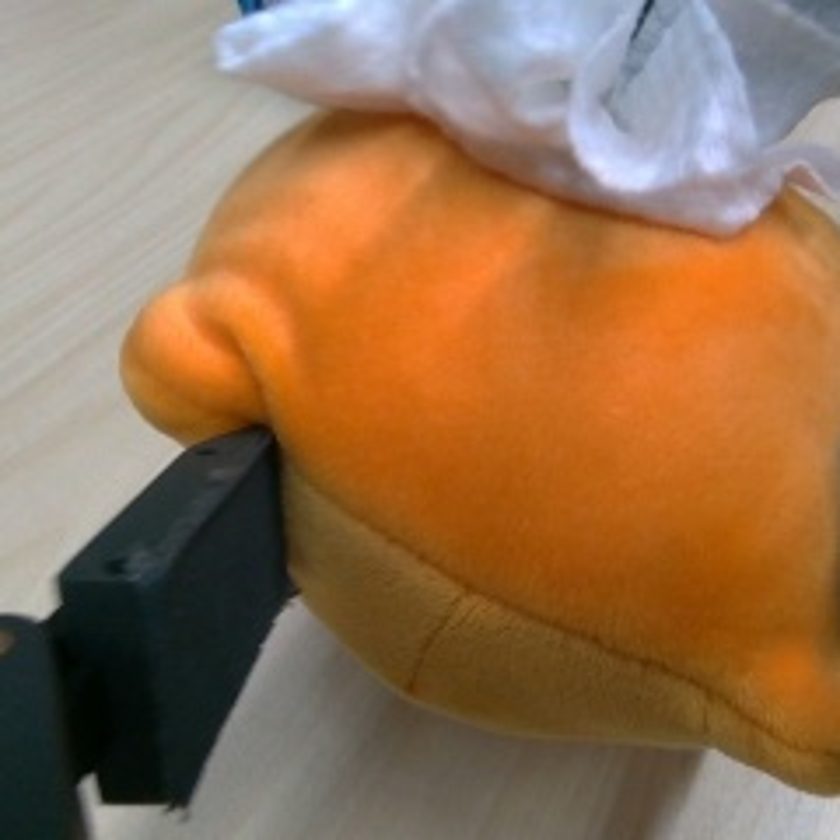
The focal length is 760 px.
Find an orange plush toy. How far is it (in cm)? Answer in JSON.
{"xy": [537, 435], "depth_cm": 7.9}
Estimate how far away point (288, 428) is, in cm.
8.6
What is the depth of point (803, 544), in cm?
8.2
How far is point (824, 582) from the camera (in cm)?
8.4
